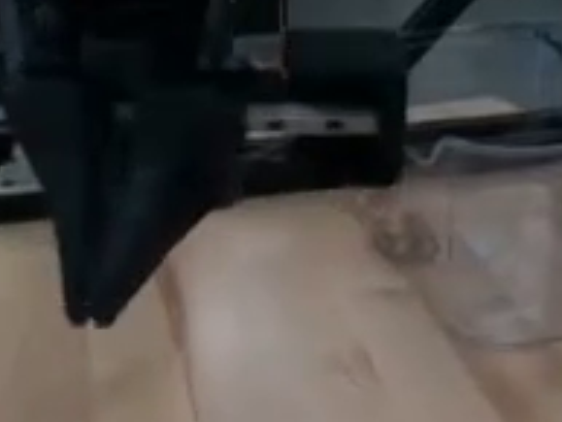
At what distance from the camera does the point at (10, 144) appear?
about 35.0 centimeters

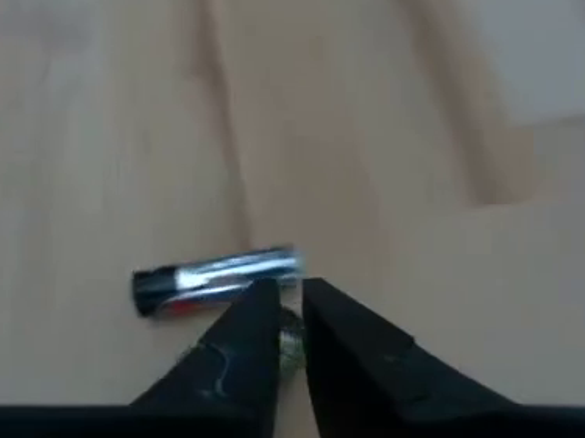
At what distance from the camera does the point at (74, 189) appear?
about 16.7 centimeters

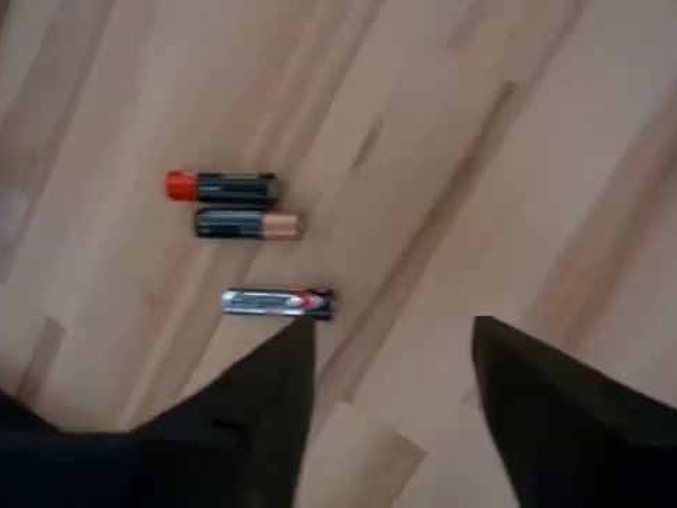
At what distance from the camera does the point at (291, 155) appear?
about 20.1 centimeters

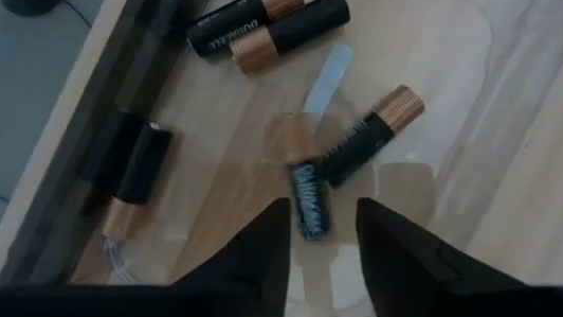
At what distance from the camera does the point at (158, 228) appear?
about 15.1 centimeters

